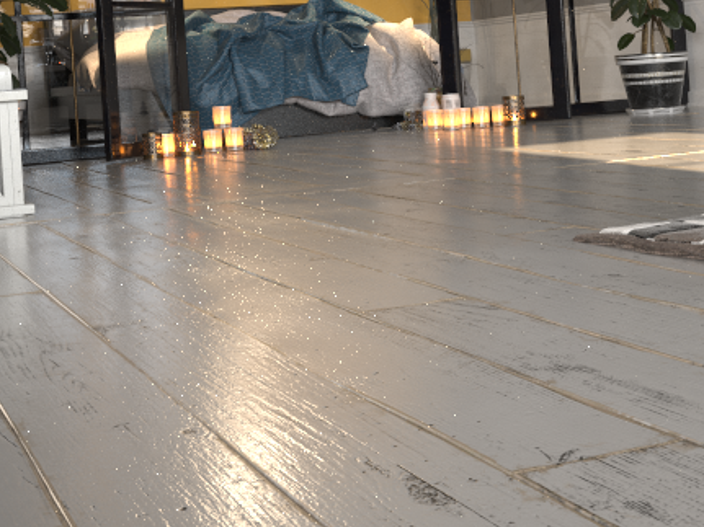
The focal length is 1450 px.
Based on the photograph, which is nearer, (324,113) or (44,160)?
(44,160)

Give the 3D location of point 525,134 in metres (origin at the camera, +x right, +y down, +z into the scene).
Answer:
(0.71, -0.52, 5.88)

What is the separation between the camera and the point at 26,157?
6.35 metres

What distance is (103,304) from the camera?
2.16 m

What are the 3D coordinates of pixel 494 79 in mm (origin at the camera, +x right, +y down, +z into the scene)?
(680, -879, 6876)

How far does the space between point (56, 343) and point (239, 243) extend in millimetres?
950

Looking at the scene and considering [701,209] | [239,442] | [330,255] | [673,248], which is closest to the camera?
[239,442]

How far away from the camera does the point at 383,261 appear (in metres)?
2.38

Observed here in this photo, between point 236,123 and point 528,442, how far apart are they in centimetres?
597

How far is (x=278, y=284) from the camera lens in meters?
2.25

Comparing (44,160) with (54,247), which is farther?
(44,160)

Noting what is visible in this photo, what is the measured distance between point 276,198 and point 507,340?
213 centimetres

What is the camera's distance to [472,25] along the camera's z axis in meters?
6.88

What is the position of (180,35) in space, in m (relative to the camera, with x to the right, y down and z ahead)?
(-0.77, -1.02, 6.48)

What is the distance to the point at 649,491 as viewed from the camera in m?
1.05

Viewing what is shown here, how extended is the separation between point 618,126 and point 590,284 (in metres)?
4.13

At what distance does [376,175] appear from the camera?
432cm

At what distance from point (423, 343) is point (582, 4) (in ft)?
19.0

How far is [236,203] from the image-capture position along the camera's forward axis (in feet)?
12.1

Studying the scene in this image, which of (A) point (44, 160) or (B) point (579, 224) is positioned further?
(A) point (44, 160)

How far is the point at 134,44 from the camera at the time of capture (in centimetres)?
617

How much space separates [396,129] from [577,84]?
959 millimetres

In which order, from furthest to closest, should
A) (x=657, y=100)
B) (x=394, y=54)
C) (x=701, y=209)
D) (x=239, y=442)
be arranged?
(x=394, y=54)
(x=657, y=100)
(x=701, y=209)
(x=239, y=442)
